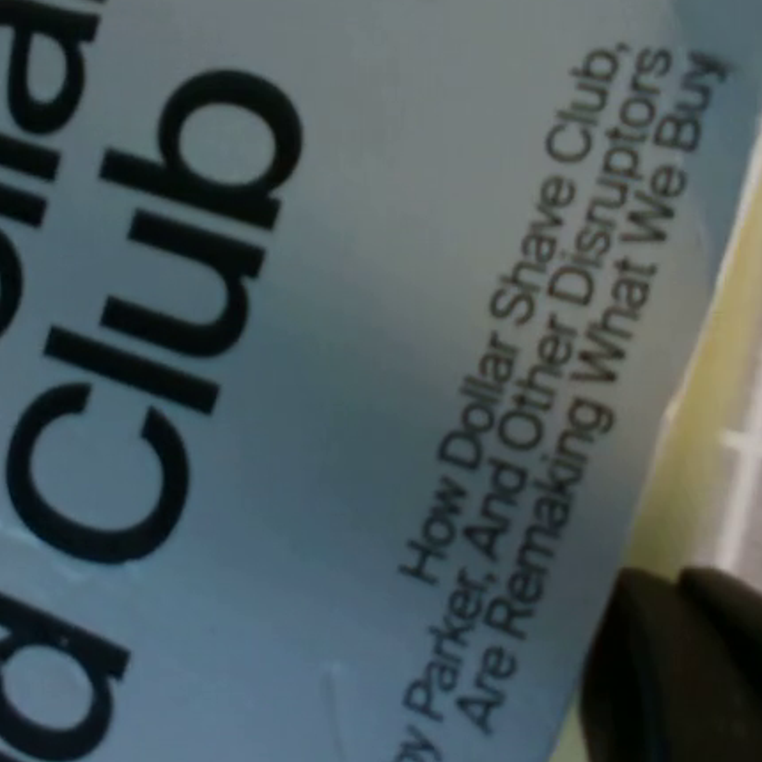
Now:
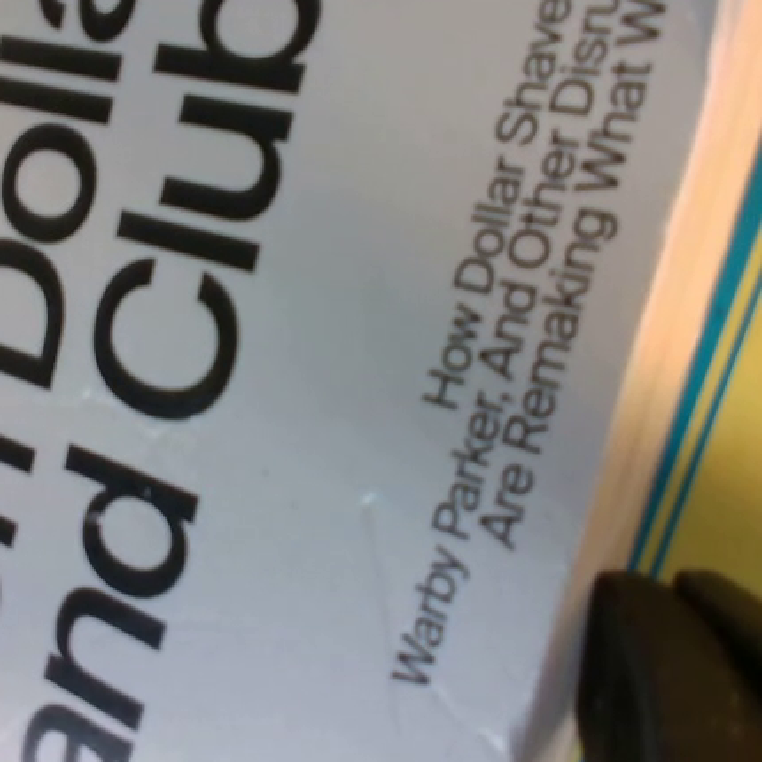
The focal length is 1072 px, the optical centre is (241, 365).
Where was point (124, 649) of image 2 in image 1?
out of view
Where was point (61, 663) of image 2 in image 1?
out of view
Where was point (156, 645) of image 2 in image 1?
out of view
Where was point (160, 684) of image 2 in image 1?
out of view
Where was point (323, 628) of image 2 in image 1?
out of view
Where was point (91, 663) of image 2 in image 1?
out of view
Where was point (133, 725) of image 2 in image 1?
out of view
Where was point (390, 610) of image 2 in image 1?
out of view
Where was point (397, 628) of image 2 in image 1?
out of view
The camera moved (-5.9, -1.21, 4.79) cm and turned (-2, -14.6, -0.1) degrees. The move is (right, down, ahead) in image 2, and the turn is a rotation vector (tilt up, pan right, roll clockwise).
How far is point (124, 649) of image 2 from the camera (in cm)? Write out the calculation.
In image 1: out of view, so can't triangulate
Depth by eye ≈ 14.3 cm
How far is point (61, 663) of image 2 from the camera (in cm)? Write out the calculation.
In image 1: out of view, so can't triangulate
Depth by eye ≈ 14.9 cm
